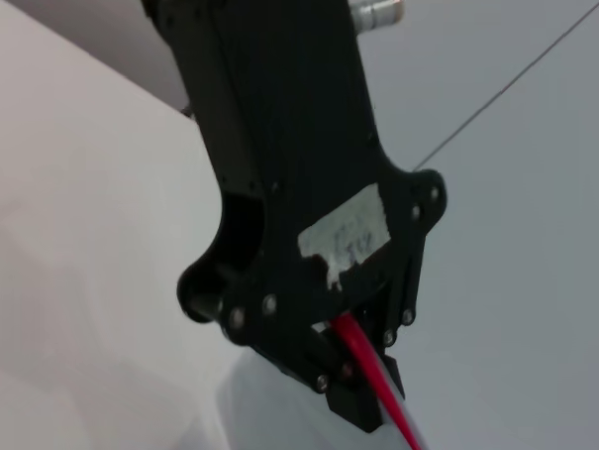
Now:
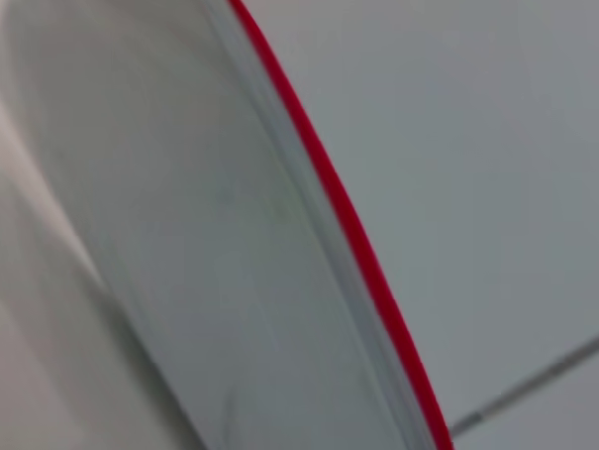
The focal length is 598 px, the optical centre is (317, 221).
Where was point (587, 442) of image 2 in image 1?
out of view
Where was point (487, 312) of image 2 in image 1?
out of view
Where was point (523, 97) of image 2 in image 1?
out of view
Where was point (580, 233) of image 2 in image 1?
out of view
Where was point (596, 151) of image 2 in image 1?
out of view
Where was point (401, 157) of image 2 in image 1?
[550, 425]
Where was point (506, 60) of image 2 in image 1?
out of view
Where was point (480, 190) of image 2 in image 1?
out of view
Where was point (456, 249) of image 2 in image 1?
out of view
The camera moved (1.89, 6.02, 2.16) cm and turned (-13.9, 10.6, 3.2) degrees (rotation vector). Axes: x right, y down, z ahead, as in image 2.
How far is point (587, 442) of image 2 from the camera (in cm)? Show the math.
Match in image 1: out of view, so can't triangulate
Depth ≈ 28.6 cm
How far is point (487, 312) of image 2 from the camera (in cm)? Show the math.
Match in image 1: out of view, so can't triangulate
Depth ≈ 32.1 cm
